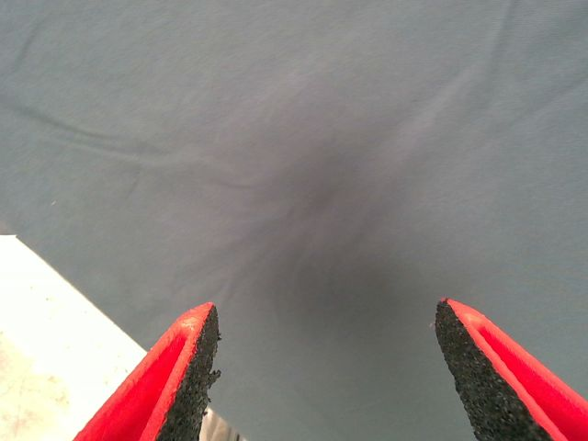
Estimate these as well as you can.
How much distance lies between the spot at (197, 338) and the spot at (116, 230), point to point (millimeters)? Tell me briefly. Just about 153 millimeters.
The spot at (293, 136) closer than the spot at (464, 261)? yes
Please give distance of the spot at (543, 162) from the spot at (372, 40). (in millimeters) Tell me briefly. Around 112 millimeters, point to point.
